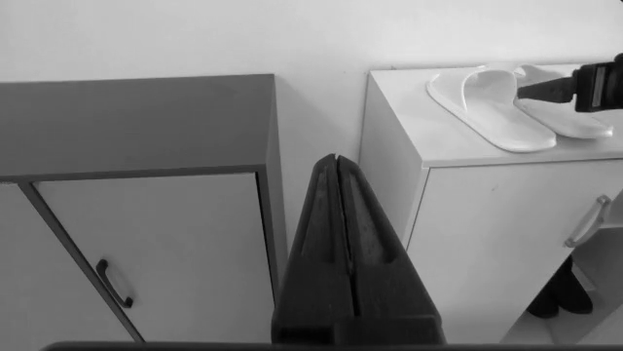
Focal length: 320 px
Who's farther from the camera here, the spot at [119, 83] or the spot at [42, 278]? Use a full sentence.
Ranking the spot at [119, 83] and the spot at [42, 278] by depth, the farther comes out as the spot at [119, 83].

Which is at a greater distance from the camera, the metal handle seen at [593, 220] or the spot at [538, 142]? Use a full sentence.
As for the metal handle seen at [593, 220] and the spot at [538, 142], the farther away is the metal handle seen at [593, 220].

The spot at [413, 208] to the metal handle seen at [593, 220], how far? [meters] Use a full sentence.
Between the spot at [413, 208] and the metal handle seen at [593, 220], the distance is 0.268 m.

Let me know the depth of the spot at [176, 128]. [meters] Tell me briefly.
The camera depth at the spot at [176, 128] is 0.421 m.

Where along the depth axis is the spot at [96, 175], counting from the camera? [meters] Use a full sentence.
From the viewpoint of this photo, the spot at [96, 175] is 0.349 m away.

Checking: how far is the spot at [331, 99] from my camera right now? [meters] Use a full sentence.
From the viewpoint of this photo, the spot at [331, 99] is 0.634 m away.

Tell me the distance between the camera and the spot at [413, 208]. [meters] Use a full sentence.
In this image, the depth of the spot at [413, 208] is roughly 0.402 m.

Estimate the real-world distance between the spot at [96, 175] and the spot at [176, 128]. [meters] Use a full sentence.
The Euclidean distance from the spot at [96, 175] to the spot at [176, 128] measures 0.113 m.

